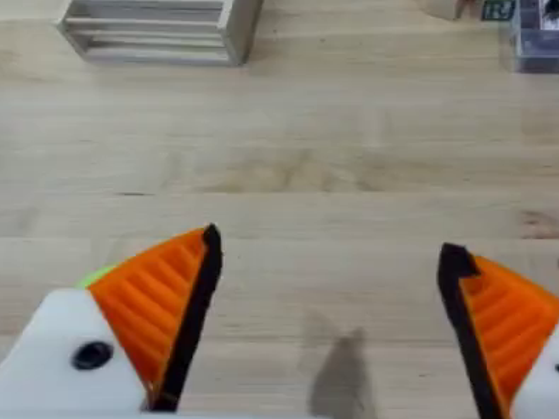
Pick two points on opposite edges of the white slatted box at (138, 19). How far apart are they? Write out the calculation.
Real size: about 19.7 cm
Edges: (60, 19), (256, 19)
Size in the image = 256 - 60 = 196 px
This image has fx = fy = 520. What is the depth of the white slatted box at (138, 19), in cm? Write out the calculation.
Distance = focal length * real size / size in the image = 520 * 19.7 / 196 = 52.3 cm
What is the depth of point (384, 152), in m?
0.48
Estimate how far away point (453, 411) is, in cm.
38.3
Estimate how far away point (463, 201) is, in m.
0.45
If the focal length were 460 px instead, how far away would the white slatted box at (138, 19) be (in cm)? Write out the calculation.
Distance = focal length * real size / size in the image = 460 * 19.7 / 196 = 46.2 cm
